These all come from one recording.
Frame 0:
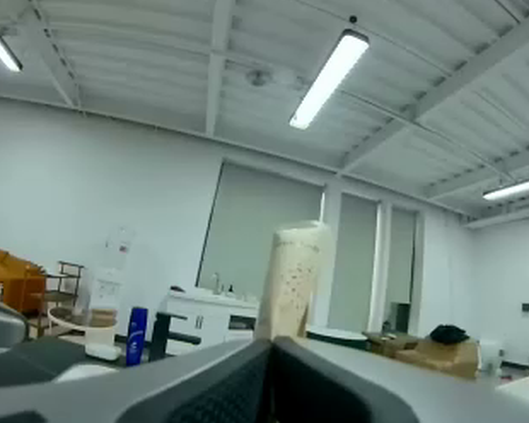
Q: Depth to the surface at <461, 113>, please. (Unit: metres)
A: 2.18 m
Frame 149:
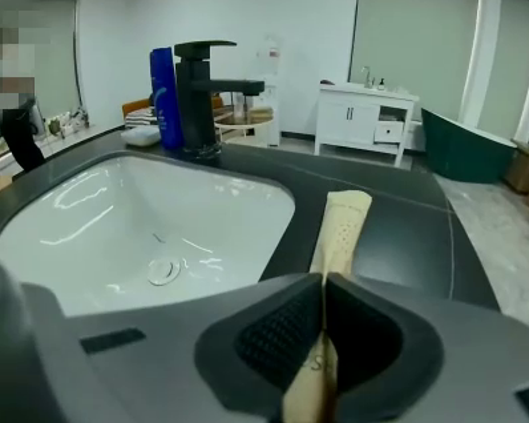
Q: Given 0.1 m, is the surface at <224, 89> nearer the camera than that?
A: no
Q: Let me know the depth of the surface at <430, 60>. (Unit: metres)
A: 1.44 m
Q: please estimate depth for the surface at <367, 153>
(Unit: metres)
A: 2.16 m
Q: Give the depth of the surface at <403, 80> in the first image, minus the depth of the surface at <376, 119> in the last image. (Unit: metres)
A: 0.36 m
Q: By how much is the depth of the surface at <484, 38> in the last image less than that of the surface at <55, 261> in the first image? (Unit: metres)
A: 1.92 m
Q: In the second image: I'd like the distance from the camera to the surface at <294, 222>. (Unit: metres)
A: 0.21 m
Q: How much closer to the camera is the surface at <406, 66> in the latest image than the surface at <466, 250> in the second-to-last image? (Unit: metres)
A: 2.61 m
